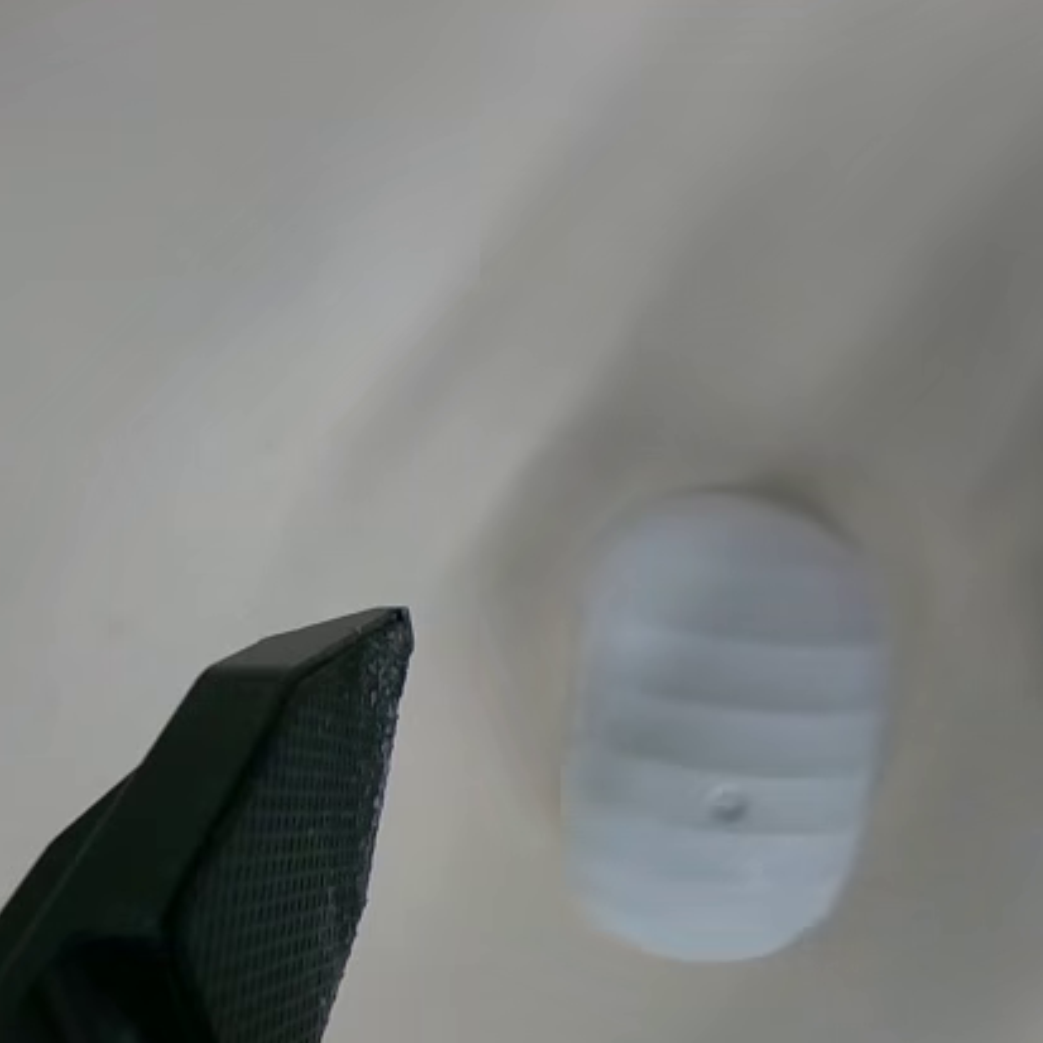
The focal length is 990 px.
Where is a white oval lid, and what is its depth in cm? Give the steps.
Location: (723, 723)
Opposite edges: (573, 709), (879, 748)
Size in pixels = √((879 - 573)² + (748 - 709)²) = 308 px
Real size ≈ 4.1 cm
Depth = focal length · real size / size in pixels = 990 · 4.1 / 308 = 13.2 cm
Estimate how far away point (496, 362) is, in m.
0.136
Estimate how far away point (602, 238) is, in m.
0.134
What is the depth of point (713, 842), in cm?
13.1
